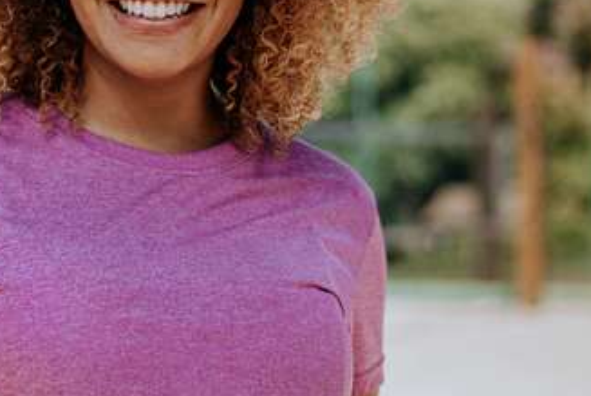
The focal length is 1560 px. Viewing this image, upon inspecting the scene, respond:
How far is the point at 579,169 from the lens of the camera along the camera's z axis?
29702 mm

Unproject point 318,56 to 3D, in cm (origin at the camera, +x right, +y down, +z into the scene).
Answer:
(3, -18, 203)

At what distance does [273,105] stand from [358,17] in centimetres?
24

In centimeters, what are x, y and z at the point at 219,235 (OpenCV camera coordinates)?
(-8, 4, 168)

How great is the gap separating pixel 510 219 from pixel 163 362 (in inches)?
895

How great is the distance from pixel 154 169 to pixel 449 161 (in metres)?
28.9

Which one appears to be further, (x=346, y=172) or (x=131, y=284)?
(x=346, y=172)

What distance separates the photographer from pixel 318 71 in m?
2.04

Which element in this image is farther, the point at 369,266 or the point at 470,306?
the point at 470,306

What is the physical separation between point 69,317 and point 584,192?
2844 centimetres

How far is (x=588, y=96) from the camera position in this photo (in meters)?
30.4

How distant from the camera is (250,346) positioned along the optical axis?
162 cm

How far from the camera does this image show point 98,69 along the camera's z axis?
71.8 inches

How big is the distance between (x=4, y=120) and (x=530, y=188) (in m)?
14.6

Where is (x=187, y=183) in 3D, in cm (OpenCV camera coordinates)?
(-12, -2, 173)

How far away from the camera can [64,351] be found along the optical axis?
5.09ft

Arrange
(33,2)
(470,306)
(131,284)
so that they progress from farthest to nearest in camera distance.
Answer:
(470,306), (33,2), (131,284)

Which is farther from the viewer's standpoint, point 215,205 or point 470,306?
point 470,306

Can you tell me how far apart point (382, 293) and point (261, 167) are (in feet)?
0.75

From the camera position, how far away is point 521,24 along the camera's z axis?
2945 cm

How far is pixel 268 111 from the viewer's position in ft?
6.30

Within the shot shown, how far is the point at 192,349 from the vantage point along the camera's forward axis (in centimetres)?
159

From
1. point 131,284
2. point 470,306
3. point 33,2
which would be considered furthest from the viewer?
point 470,306
